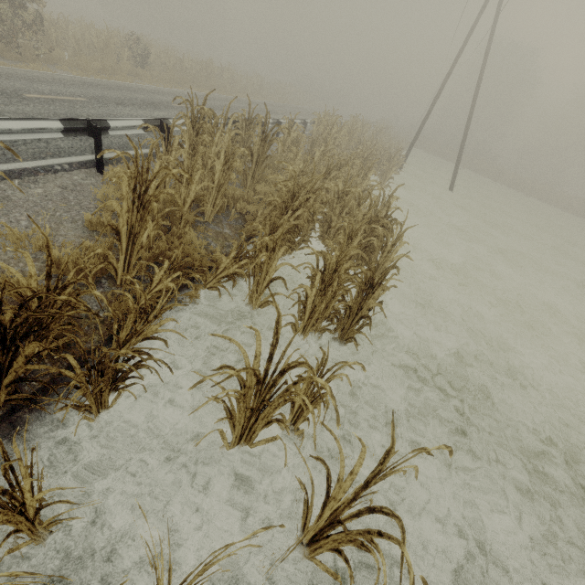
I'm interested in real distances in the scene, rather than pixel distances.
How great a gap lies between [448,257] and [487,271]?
156 centimetres

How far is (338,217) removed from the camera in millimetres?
6812

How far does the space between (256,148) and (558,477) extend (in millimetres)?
8135

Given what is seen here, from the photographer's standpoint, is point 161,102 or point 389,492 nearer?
point 389,492

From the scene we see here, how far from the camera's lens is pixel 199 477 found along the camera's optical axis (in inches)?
112

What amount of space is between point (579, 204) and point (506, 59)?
30974 mm

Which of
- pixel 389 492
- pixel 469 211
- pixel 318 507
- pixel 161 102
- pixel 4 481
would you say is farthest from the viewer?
pixel 469 211

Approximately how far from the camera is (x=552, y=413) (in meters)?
5.34

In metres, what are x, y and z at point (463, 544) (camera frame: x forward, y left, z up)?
(3.12, -1.83, -2.69)

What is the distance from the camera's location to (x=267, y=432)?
11.1 feet

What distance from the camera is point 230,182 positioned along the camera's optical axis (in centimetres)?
798

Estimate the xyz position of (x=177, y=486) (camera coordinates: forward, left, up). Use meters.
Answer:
(2.73, 1.07, -1.81)

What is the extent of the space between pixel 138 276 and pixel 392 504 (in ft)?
13.9

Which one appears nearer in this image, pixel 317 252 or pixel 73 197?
pixel 317 252

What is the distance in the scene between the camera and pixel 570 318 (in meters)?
9.44

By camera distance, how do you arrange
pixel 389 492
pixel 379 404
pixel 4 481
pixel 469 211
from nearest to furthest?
pixel 4 481 < pixel 389 492 < pixel 379 404 < pixel 469 211

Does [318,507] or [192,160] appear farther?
[192,160]

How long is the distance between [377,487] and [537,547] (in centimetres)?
198

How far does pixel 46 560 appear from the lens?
84.4 inches

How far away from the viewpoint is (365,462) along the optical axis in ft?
11.4

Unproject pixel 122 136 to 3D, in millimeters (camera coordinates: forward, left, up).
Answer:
(7668, 4469, 4086)
